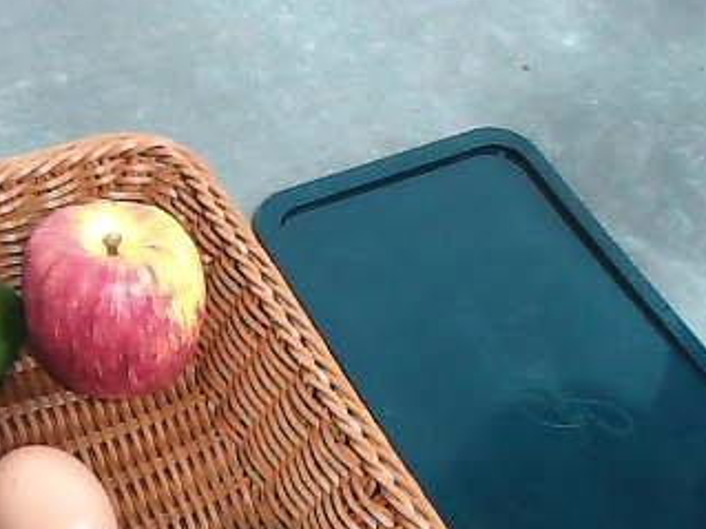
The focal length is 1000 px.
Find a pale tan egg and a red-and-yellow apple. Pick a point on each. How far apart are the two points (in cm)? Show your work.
Pale tan egg: pixel (49, 512), depth ≈ 34.4 cm
Red-and-yellow apple: pixel (113, 273), depth ≈ 36.3 cm
Difference across the image ≈ 8.6 cm
Depth difference = 36.3 - 34.4 = 1.9 cm
Distance = √(difference across the image² + depth difference²) = √(8.6² + 1.9²) = 8.8 cm
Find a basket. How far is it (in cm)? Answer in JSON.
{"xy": [260, 445], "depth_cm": 39.8}
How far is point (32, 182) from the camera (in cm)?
41.3
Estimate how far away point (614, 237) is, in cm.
51.5
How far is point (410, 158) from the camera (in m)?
0.518
